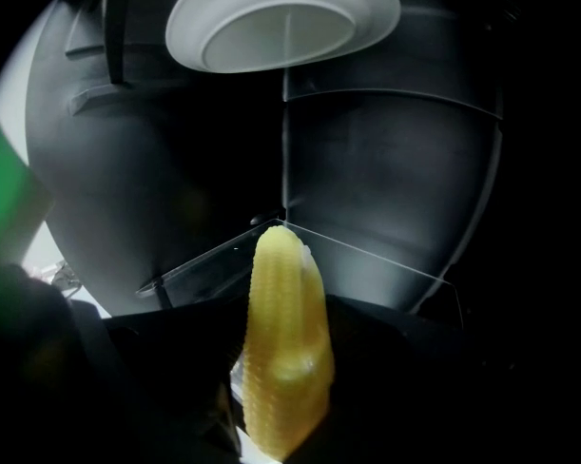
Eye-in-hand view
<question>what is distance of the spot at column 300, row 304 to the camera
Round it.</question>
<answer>~8 cm</answer>
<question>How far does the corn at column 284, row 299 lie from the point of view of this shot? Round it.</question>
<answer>~8 cm</answer>
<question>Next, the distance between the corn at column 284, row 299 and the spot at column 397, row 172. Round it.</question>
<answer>~17 cm</answer>
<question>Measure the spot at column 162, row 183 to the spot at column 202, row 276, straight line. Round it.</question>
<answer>~13 cm</answer>
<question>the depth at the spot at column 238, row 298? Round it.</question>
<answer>~8 cm</answer>
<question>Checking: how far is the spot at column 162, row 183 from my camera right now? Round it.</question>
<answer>~11 cm</answer>
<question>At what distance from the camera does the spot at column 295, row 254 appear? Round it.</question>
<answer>~10 cm</answer>
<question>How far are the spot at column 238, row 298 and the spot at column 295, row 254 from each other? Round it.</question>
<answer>~5 cm</answer>
